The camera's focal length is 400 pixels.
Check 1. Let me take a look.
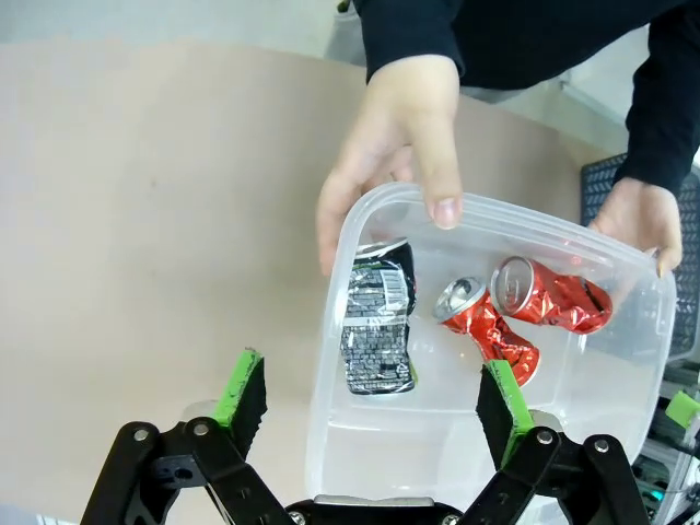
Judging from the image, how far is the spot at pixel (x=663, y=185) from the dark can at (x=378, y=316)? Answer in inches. They're about 12.1in apart.
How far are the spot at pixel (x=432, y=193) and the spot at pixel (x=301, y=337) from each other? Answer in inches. Estimated: 10.4in.
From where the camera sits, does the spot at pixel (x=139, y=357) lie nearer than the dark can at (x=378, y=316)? Nope
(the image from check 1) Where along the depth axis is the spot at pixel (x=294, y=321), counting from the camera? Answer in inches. 16.4in or so.
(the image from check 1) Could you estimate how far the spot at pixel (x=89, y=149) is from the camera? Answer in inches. 13.7in, roughly.
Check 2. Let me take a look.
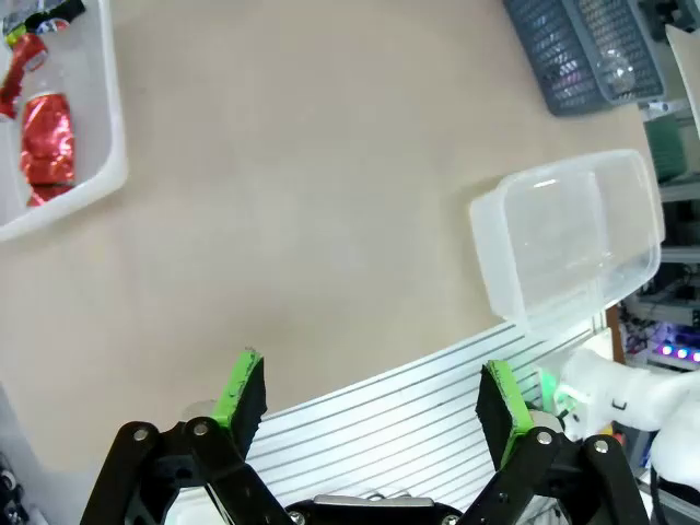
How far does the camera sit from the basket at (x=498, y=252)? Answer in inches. Looks like 18.1in.
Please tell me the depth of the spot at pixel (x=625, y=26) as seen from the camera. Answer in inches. I'd say 19.8in.
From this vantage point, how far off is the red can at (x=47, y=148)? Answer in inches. 14.3in or so.
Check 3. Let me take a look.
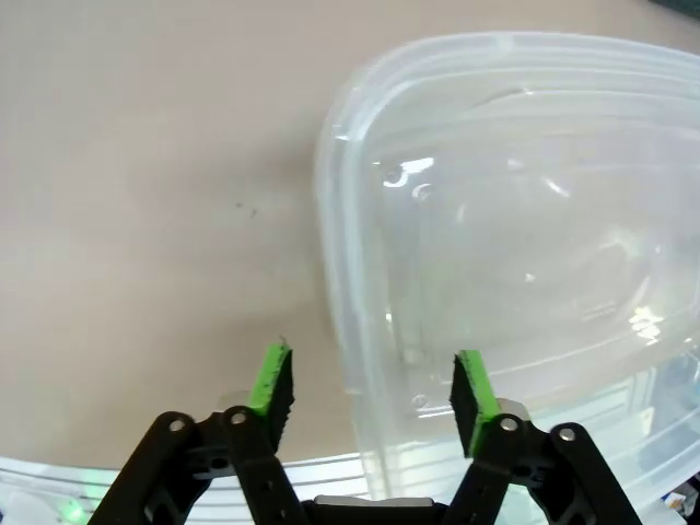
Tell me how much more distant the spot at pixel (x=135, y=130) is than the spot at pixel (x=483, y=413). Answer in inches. My estimate is 2.5in.
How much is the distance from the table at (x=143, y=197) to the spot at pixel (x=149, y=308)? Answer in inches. That's roughly 2.3in.
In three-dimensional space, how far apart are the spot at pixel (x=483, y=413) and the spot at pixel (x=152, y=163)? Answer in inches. My estimate is 7.0in.
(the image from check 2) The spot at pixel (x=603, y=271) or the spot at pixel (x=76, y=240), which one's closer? The spot at pixel (x=76, y=240) is in front.
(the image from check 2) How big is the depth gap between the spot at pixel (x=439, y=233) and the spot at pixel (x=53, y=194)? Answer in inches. The spot at pixel (x=439, y=233) is farther by 5.5in.
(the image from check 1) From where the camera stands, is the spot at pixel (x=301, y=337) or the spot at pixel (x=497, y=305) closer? That would be the spot at pixel (x=497, y=305).
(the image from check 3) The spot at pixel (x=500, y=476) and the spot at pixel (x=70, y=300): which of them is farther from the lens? the spot at pixel (x=70, y=300)
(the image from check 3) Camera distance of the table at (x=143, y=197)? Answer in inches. I'd estimate 7.0in.
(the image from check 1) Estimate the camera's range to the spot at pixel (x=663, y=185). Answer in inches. Around 11.5in.
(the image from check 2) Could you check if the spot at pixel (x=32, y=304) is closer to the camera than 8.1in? Nope
